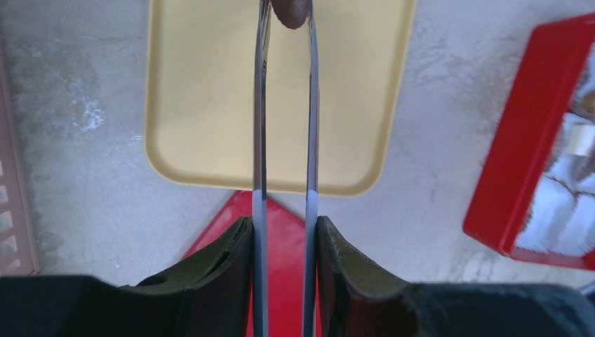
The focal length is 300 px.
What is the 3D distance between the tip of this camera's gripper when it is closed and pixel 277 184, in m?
0.146

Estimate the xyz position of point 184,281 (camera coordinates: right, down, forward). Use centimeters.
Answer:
(-2.7, 2.5, 6.9)

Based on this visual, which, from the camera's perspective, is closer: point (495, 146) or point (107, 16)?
point (107, 16)

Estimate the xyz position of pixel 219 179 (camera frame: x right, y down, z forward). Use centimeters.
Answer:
(-7.6, 0.7, 27.9)

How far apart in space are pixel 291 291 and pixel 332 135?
0.566 ft

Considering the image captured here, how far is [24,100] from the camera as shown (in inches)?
9.17

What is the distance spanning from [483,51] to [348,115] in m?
0.164

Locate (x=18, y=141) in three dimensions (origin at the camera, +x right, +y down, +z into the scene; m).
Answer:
(-0.226, -0.024, 0.238)

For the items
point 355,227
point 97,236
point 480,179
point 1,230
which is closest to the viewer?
point 1,230

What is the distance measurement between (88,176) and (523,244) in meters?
0.480

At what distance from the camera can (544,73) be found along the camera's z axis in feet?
0.980

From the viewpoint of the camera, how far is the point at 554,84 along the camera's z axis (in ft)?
0.944

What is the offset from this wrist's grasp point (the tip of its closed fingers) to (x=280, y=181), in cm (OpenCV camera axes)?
(-1.3, -1.5, 14.6)

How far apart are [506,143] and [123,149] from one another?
1.252 feet

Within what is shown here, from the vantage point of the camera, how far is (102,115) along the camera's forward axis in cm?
24.8

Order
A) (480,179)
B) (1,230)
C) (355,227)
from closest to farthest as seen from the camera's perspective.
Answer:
(1,230) → (355,227) → (480,179)

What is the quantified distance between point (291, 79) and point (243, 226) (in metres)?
0.185

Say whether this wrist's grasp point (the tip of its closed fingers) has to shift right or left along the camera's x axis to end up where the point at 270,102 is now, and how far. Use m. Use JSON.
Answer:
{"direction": "left", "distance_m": 0.021}

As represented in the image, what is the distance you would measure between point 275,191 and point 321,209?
5.5cm

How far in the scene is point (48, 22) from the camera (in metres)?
0.225

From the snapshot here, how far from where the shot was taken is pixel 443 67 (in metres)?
0.308

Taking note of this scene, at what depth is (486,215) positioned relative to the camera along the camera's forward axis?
332mm

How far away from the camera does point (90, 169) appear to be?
0.837 feet

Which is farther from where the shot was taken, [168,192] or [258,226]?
[168,192]

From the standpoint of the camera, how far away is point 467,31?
0.997 ft

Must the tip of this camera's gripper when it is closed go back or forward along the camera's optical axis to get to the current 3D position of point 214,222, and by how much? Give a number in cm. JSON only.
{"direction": "forward", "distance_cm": 14.2}
